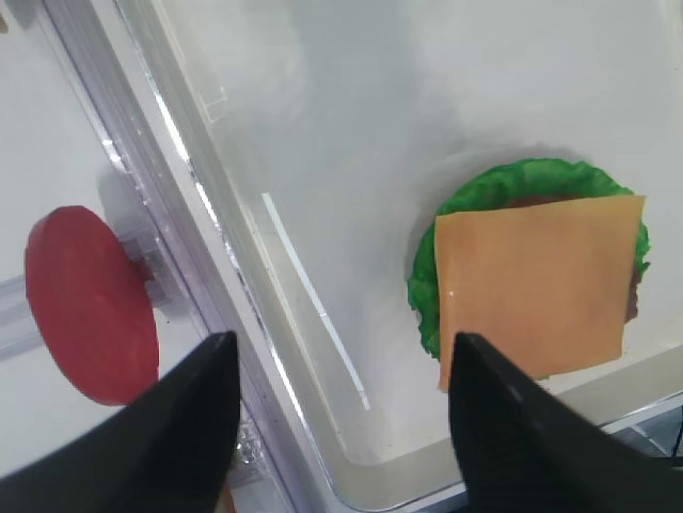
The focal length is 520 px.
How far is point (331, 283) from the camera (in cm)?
26.6
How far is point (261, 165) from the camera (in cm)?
24.3
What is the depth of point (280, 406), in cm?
27.8
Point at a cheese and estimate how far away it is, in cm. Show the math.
Location: (535, 278)
Edge pixels: (440, 302), (629, 281)
Apparent size = √((629 − 440)² + (302 − 281)²) = 190 px
Physical size ≈ 8.7 cm
Distance = focal length × physical size ÷ apparent size = 520 × 8.7 ÷ 190 = 23.8 cm
